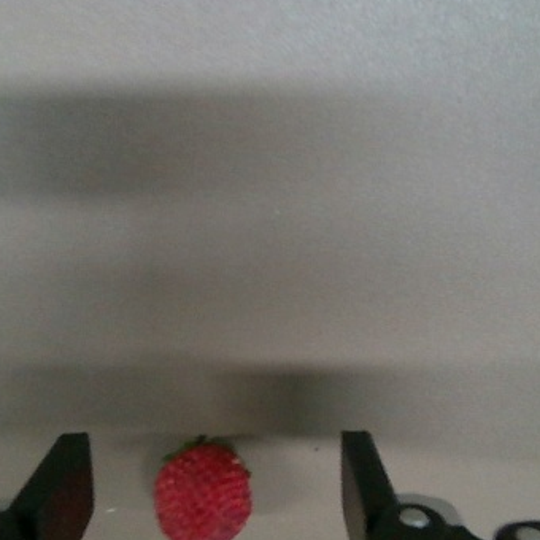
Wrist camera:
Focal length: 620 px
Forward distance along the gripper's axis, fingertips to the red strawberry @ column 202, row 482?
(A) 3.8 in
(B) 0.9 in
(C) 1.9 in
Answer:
B
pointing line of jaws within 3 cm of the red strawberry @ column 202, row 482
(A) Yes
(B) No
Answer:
A
